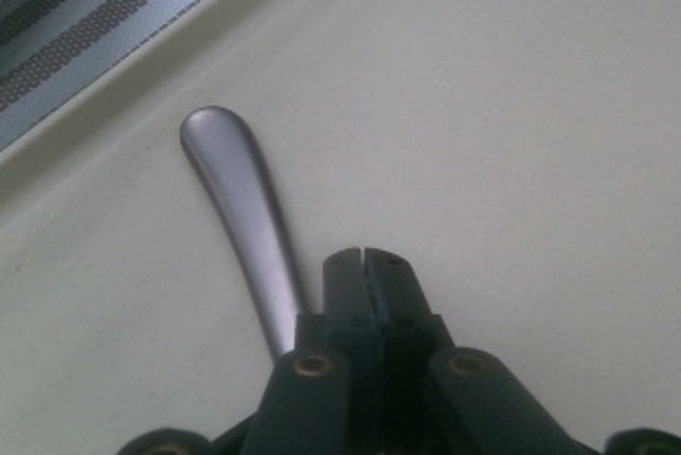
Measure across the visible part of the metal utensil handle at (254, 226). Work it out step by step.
True size ≈ 1.5 cm
Edge pixels: (228, 237), (281, 215)
Size in pixels = sqrt((281 - 228)^2 + (237 - 215)^2) = 57 px
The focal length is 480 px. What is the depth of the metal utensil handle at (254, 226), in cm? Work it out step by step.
Depth = focal length * true size / size in pixels = 480 * 1.5 / 57 = 12.6 cm
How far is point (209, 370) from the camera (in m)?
0.11
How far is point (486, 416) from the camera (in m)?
0.06
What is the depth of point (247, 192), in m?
0.12
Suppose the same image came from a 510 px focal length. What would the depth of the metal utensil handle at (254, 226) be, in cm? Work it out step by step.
Depth = focal length * true size / size in pixels = 510 * 1.5 / 57 = 13.4 cm
